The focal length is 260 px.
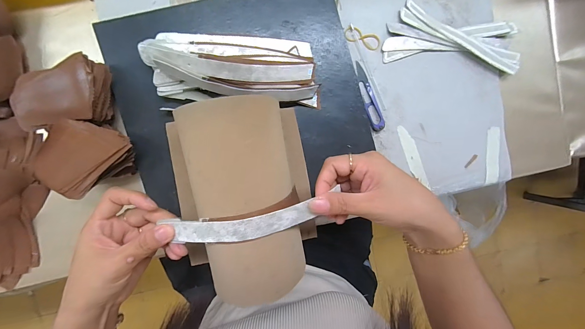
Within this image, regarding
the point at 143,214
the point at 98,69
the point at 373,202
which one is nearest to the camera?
the point at 373,202

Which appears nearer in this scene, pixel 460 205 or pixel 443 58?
pixel 443 58

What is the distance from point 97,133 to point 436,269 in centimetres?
38.8

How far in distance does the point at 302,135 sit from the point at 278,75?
82 mm

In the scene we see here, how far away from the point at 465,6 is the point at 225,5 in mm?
337

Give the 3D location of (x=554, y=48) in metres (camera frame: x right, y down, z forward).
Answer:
(0.399, -0.177, 0.402)

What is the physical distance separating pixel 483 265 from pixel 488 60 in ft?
4.17

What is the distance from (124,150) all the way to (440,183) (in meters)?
0.43

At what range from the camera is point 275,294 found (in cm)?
22.9

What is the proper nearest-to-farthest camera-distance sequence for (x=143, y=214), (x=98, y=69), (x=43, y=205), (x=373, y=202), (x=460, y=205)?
(x=373, y=202)
(x=143, y=214)
(x=98, y=69)
(x=43, y=205)
(x=460, y=205)

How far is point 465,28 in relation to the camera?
0.38 metres

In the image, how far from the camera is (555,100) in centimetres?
40.5

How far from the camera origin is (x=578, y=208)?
1.02 meters

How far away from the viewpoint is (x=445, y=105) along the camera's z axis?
0.39 m

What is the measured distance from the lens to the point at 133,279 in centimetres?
27.0

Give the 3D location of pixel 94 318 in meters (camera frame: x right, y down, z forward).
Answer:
(-0.182, 0.142, 0.243)

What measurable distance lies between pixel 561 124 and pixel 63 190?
0.69 meters

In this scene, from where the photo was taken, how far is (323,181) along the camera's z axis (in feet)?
0.81

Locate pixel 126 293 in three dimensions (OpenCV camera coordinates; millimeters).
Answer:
(-168, 131, 267)

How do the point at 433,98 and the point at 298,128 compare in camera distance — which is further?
the point at 433,98

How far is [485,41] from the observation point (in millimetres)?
381

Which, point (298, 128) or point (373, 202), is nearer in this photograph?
point (373, 202)

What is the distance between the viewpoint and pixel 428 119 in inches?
15.23
